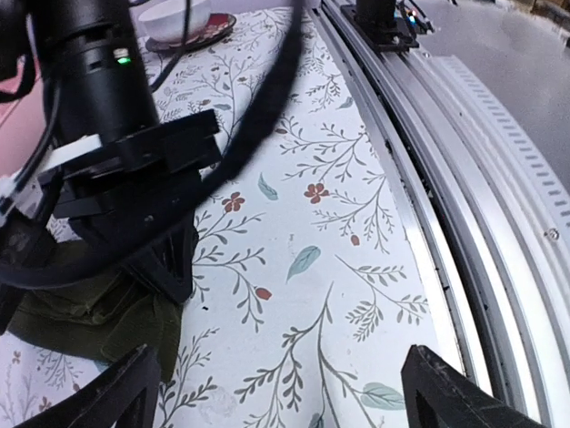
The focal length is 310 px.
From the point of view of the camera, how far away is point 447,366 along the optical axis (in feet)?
0.245

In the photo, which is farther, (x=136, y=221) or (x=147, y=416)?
(x=136, y=221)

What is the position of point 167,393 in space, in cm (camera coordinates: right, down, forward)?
(-6.9, 10.7, 15.4)

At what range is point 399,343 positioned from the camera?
0.527ft

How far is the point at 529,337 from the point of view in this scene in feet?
0.478

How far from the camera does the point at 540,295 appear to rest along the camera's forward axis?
0.159 meters

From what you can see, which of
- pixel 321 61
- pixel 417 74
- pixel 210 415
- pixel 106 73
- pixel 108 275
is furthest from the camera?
pixel 321 61

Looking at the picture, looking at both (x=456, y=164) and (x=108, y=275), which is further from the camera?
(x=456, y=164)

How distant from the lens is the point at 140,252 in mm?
145

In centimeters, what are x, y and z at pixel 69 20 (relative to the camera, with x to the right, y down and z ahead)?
(-9.8, -8.8, 9.8)

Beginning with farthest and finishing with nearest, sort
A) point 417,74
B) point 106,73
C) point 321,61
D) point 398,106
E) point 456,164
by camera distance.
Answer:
point 321,61 > point 417,74 > point 398,106 > point 456,164 > point 106,73

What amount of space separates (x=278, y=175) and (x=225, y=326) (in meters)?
0.124

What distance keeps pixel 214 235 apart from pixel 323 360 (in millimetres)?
114

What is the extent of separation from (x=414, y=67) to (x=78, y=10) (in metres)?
0.352

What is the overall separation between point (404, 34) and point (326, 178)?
0.965ft

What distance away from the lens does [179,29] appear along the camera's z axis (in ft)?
1.260

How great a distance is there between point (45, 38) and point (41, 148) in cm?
6.2

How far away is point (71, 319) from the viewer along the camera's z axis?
17.6 cm

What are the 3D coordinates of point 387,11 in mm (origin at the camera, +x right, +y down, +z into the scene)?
(151, -294, 369)

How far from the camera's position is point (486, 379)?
0.151 meters

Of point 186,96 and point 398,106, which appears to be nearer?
point 398,106

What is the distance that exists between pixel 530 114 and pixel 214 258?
364 millimetres

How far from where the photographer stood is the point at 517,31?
0.419 metres
